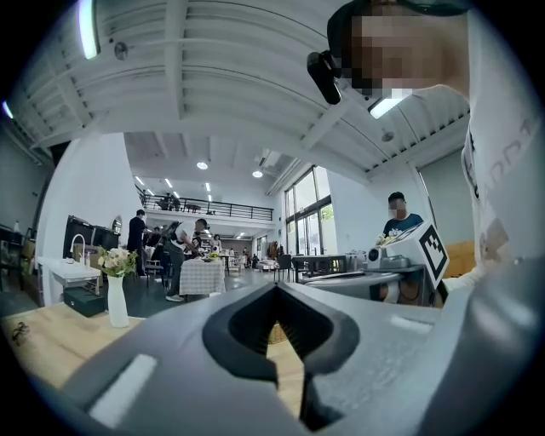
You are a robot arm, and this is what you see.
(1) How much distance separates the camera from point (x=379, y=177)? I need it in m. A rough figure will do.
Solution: ~2.4 m
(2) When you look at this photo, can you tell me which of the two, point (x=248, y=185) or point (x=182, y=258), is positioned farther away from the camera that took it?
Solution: point (x=248, y=185)
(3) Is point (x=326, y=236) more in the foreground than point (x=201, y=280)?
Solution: no
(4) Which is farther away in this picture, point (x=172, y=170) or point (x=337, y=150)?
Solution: point (x=172, y=170)
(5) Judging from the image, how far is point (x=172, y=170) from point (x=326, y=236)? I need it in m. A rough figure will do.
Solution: ~8.0 m
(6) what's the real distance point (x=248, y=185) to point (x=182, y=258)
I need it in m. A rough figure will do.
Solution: ~5.1 m
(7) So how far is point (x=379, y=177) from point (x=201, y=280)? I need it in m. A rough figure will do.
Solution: ~4.1 m
